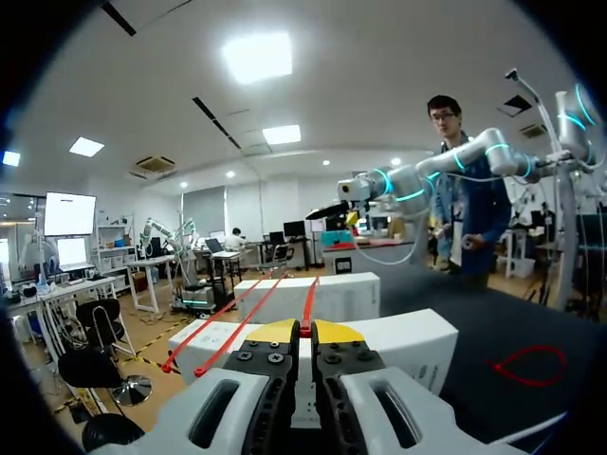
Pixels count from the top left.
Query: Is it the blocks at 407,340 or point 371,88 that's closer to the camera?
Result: blocks at 407,340
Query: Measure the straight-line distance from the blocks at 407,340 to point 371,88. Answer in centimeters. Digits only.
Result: 275.9
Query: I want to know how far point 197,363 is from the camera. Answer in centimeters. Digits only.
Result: 14.1
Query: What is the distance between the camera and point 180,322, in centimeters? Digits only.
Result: 193.7
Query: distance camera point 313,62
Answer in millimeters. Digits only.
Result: 1486
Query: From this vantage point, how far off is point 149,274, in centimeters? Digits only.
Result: 211.2
